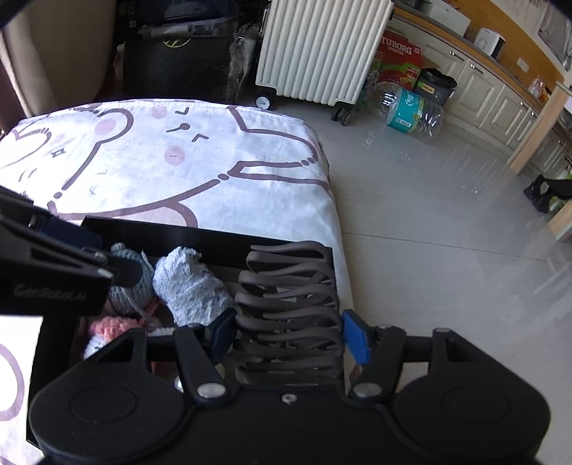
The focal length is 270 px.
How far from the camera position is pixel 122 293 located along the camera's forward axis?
0.158m

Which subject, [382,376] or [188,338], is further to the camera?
[188,338]

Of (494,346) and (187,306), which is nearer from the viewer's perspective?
(187,306)

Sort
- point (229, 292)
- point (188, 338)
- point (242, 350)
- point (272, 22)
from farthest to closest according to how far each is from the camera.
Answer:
point (272, 22), point (229, 292), point (242, 350), point (188, 338)

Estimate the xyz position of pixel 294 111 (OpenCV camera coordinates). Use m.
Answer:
(0.009, -0.462, 0.817)

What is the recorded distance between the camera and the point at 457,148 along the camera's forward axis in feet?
3.435

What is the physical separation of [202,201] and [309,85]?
0.674 m

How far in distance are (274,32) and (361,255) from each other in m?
0.676

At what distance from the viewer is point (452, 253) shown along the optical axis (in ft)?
1.953

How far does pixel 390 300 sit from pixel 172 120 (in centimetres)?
50.4

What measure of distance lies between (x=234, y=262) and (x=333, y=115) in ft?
2.609

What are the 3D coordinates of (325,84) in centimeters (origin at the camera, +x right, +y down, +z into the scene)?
(11.0, -52.5, 73.6)

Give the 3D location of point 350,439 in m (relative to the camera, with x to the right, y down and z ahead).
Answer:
(0.011, 0.037, 0.041)

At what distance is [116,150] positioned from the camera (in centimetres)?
30.8

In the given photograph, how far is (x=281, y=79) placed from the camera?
723mm

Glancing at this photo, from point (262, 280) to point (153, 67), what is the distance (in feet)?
2.641

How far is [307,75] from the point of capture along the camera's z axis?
0.709 metres

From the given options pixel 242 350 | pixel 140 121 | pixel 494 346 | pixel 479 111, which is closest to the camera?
pixel 242 350

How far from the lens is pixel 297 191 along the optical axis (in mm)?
326

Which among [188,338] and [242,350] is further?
[242,350]

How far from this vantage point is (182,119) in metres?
0.374

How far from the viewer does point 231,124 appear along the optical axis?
39.0 centimetres

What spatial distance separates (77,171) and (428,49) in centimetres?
150.2
